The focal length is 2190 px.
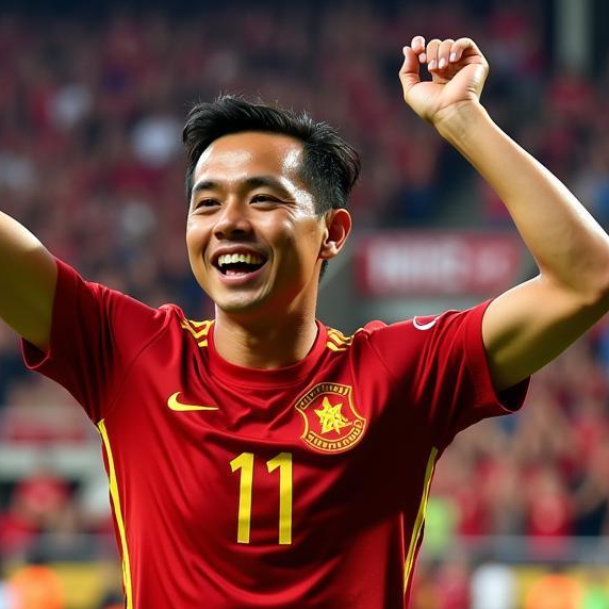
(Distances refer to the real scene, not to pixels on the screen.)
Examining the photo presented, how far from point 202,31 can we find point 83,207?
4832 millimetres

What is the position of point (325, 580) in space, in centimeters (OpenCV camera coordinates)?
(4, 52, 416)

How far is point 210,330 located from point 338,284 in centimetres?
2565

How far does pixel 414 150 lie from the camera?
31.5 metres

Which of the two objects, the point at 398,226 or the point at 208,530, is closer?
the point at 208,530

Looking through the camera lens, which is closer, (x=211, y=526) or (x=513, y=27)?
(x=211, y=526)

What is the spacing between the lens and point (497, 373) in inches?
170

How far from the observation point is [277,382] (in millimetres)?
4353

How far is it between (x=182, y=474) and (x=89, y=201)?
1103 inches

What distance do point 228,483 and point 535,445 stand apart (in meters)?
20.9

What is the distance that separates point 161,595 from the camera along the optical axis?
13.8 feet

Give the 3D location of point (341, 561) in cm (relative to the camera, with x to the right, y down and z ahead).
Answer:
(7, 49, 418)

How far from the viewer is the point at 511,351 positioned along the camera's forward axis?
4297 millimetres

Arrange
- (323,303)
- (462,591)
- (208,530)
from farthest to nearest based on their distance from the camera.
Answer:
1. (323,303)
2. (462,591)
3. (208,530)

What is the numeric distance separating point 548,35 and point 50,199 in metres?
8.27

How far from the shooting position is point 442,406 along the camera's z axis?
4355mm

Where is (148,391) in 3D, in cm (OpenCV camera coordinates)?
(-31, 17, 435)

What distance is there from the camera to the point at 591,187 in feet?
96.6

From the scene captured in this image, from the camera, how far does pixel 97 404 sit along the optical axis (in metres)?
4.43

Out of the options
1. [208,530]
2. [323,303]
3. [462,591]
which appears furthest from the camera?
[323,303]

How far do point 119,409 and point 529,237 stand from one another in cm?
88

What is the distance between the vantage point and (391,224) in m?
31.1

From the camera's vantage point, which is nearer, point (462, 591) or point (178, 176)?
point (462, 591)
